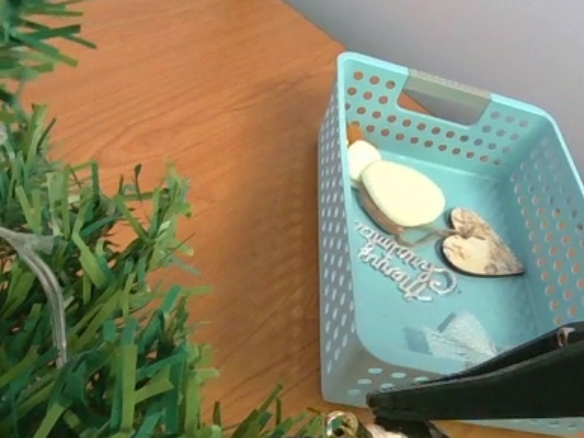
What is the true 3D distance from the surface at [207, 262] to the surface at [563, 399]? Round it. 31 centimetres
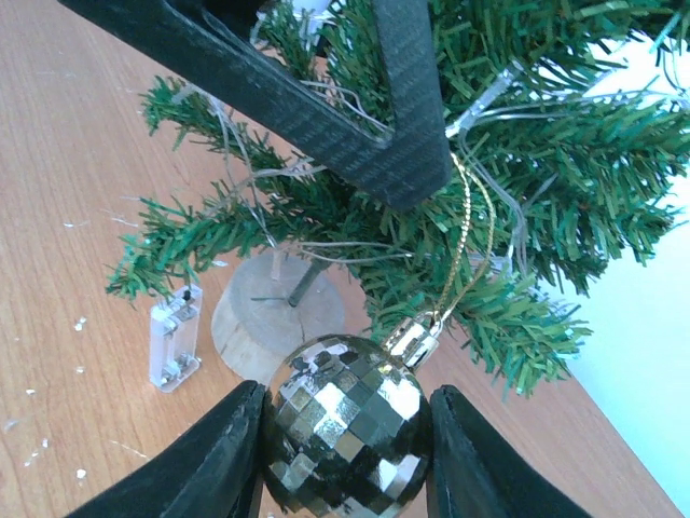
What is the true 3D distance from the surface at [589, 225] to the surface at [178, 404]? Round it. 27 centimetres
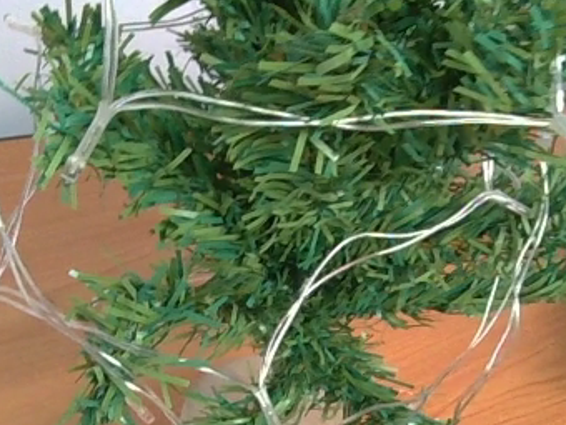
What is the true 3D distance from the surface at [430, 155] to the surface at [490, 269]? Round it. 5 centimetres
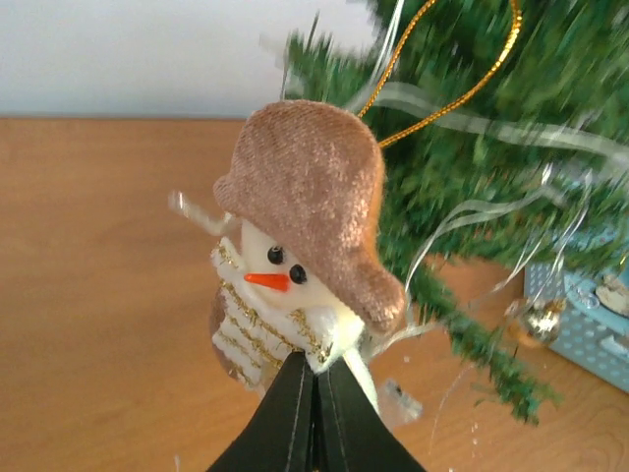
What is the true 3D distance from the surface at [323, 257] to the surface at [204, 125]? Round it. 53 centimetres
